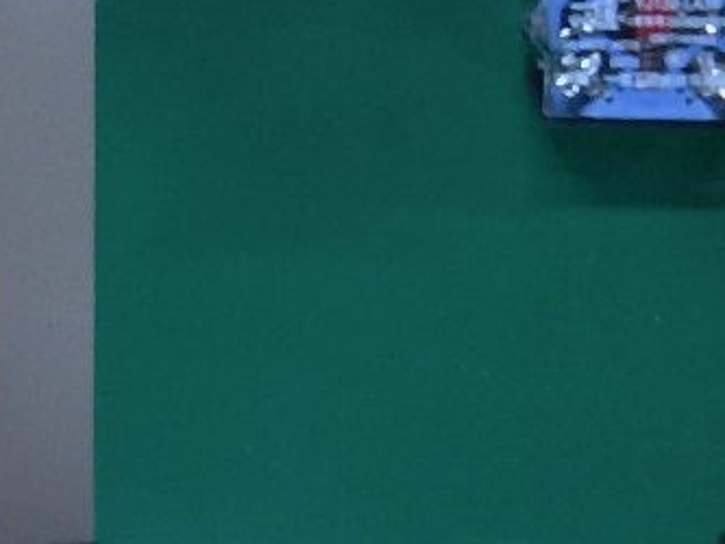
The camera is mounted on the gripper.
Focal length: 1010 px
Input: Compared to pixel (717, 299), how much farther from the lens is pixel (68, 16) in centimetres?
Output: Compared with pixel (717, 299), pixel (68, 16) is farther from the lens by 6.3 cm.
Input: How far is pixel (408, 458) located from pixel (194, 412) in centimetres?
Output: Between pixel (408, 458) and pixel (194, 412), the distance is 4.0 cm.
Input: Tell me the distance from the viewpoint to pixel (534, 257). I need it in centimetres.
Output: From the viewpoint of this photo, pixel (534, 257) is 18.2 cm away.
Input: Using depth, how far is pixel (164, 447) from pixel (68, 16) in centimetres?
Output: The distance of pixel (164, 447) from pixel (68, 16) is about 11.6 cm.
